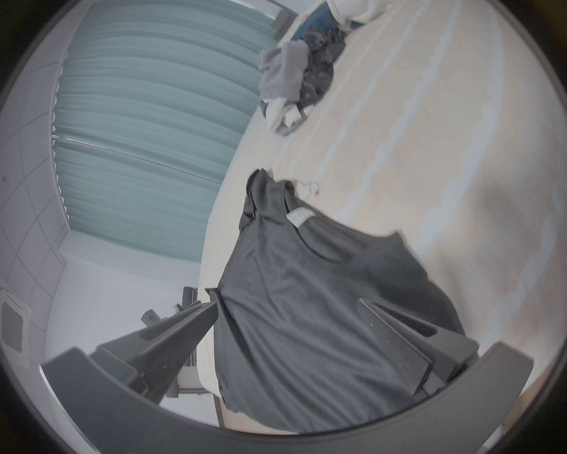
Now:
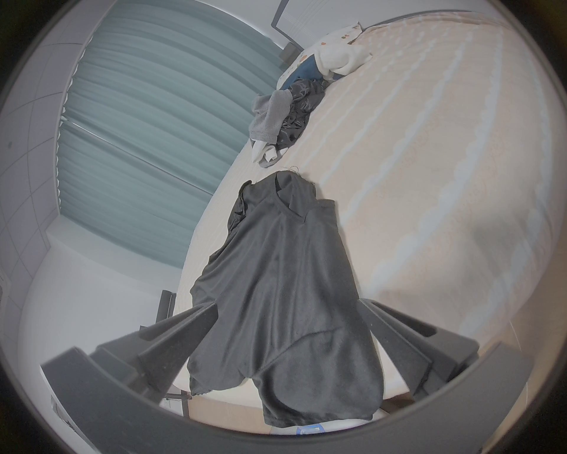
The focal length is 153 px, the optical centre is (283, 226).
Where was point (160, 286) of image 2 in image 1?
[181, 283]
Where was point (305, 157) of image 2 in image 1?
[349, 107]
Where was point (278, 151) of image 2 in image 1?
[302, 110]
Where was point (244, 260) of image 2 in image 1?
[278, 258]
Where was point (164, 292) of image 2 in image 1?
[185, 288]
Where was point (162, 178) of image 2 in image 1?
[166, 174]
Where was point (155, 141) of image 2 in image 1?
[152, 137]
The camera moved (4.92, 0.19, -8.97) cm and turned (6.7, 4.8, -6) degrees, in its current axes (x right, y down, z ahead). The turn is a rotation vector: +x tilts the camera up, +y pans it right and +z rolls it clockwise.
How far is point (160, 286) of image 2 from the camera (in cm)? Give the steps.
In image 1: (181, 283)
Lens distortion: too large to triangulate
Depth: about 193.5 cm
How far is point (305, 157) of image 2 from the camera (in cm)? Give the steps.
In image 1: (349, 107)
Lens distortion: too large to triangulate
Depth: about 29.0 cm
